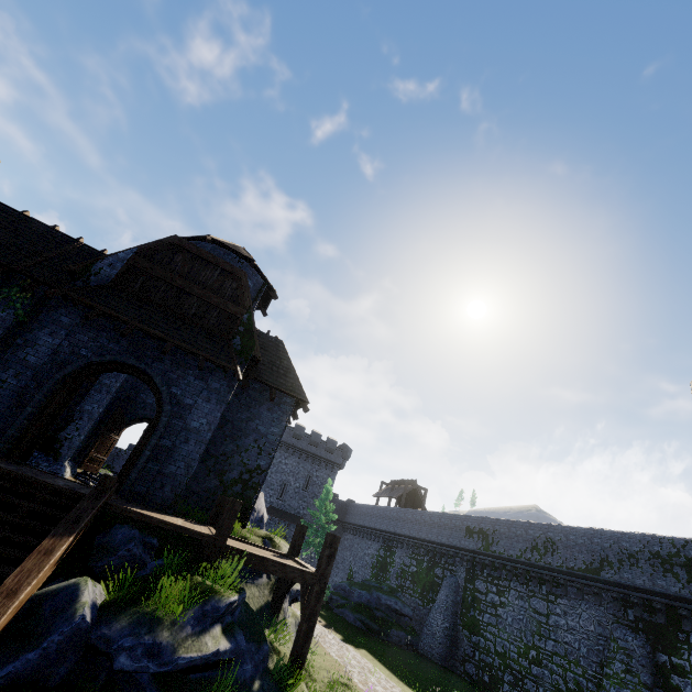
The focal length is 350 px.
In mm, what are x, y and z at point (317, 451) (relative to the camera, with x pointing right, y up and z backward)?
(-3965, -14666, -48702)

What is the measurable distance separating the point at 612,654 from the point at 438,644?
1255 centimetres

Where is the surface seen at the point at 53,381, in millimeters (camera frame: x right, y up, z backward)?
(-8761, -1063, -10601)

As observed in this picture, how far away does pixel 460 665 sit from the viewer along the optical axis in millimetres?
24627

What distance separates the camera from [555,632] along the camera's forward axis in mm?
20361

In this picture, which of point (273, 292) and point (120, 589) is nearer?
point (120, 589)

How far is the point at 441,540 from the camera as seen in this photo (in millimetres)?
30965

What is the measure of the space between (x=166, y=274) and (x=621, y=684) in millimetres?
26581

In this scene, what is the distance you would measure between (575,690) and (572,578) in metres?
5.11

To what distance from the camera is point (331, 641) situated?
2037 centimetres

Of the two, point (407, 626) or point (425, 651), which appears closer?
point (425, 651)

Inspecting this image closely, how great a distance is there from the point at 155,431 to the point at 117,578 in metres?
4.66

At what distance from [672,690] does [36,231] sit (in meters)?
34.6

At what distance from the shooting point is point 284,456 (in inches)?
1858

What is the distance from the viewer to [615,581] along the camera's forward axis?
1843 cm

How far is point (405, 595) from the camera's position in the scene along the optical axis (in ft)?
107

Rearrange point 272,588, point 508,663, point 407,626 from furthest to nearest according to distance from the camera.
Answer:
1. point 407,626
2. point 508,663
3. point 272,588

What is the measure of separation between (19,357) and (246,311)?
6995 millimetres

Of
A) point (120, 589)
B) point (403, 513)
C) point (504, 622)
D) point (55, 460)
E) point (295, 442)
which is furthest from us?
point (295, 442)

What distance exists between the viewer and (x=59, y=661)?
5433 millimetres

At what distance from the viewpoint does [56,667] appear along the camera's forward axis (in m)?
5.41

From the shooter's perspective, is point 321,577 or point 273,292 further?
point 273,292

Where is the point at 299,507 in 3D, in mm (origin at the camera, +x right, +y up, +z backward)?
(-6020, -21098, -45776)
